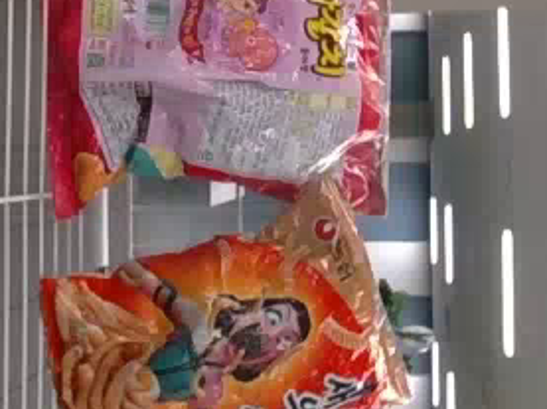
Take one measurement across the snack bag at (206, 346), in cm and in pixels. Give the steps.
Actual span ≈ 20.2 cm
Endpoints: (59, 400), (376, 285)
Span in pixels = sqrt((376 - 59)^2 + (400 - 285)^2) = 337 px
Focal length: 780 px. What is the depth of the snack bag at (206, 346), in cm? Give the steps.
Depth = focal length * actual span / span in pixels = 780 * 20.2 / 337 = 46.8 cm
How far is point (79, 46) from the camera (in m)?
0.446
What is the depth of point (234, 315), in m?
0.441
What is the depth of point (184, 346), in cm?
44.2
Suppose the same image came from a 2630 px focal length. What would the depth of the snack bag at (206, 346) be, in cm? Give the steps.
Depth = focal length * actual span / span in pixels = 2630 * 20.2 / 337 = 157.6 cm
